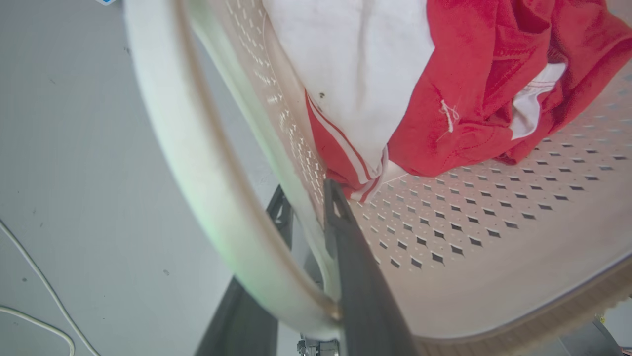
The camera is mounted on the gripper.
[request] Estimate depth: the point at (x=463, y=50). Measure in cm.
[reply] 15.7
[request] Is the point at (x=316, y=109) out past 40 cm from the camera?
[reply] no
